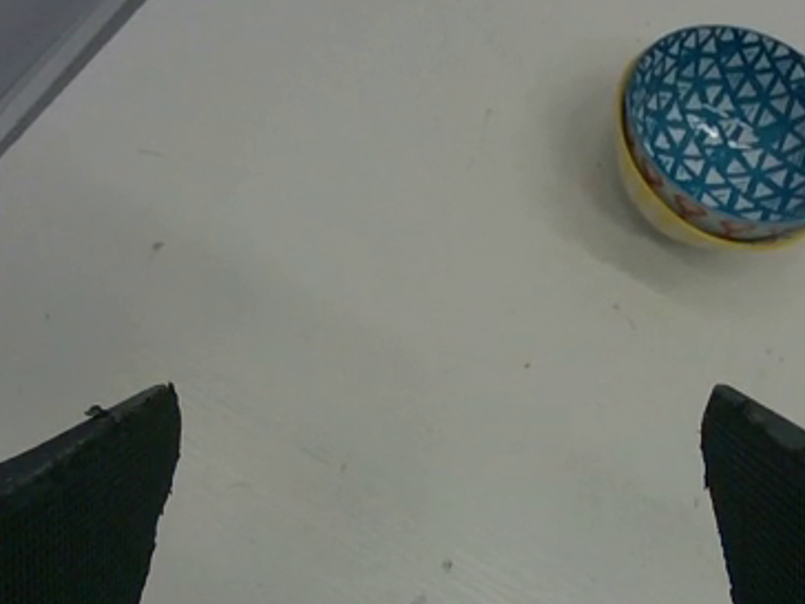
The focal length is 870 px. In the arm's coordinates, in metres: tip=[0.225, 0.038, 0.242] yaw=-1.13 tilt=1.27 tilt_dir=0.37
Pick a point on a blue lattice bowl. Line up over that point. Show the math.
Blue lattice bowl: at (741, 133)
Going straight down, the gripper lands at: (317, 591)
Offset right in the image ≈ 0.205 m
Offset up in the image ≈ 0.237 m
Image right, in the arm's axes = (cos(yaw), sin(yaw)) = (cos(-1.13), sin(-1.13)) = (0.427, -0.904)
Image up, in the arm's axes = (-sin(yaw), cos(yaw)) = (0.904, 0.427)
Move = offset right × image right + offset up × image up = 0.205 × (0.427, -0.904) + 0.237 × (0.904, 0.427) = (0.302, -0.084) m
Target = tip + move = (0.225, 0.038) + (0.302, -0.084) = (0.527, -0.046) m
Length of the move = √(0.302² + (-0.084)²) = 0.313 m
Lined up to begin with (within 0.02 m)? 0.313 ≥ 0.02, so no
